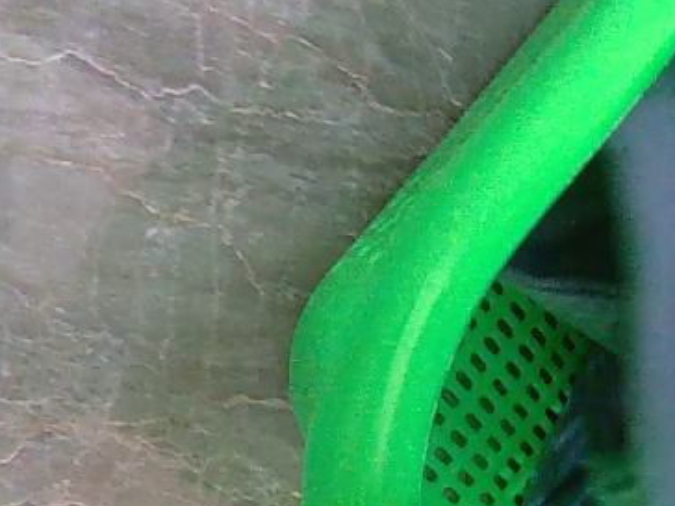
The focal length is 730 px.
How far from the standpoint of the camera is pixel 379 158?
7.71 inches

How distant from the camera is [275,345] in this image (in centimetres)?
18.5

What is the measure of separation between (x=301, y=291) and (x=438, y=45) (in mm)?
78

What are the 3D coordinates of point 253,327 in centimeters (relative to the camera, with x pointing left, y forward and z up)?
(2.1, 18.2, -1.9)

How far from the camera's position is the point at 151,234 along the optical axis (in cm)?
16.8

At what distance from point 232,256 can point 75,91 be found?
2.00 inches

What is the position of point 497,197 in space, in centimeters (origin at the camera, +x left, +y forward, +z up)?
(-2.0, 9.1, 0.7)

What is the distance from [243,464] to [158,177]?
0.244 ft

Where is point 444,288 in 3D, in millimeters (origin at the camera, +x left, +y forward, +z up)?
(-13, 89, -4)

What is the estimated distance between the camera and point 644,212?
137mm

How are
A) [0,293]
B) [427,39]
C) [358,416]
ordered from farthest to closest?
[427,39]
[0,293]
[358,416]

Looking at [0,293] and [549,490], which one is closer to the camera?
[0,293]

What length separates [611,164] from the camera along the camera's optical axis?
14.0 centimetres

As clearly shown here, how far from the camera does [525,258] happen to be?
0.533ft

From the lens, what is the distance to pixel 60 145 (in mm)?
158

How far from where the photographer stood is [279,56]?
181 mm

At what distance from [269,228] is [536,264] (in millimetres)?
65

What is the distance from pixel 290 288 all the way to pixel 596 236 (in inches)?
2.94

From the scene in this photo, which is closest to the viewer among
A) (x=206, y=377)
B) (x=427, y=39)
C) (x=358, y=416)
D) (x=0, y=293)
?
(x=358, y=416)

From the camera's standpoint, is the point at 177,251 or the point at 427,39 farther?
the point at 427,39

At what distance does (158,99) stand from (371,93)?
5.6 cm

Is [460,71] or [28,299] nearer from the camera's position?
[28,299]

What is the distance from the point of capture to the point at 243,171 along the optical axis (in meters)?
0.178
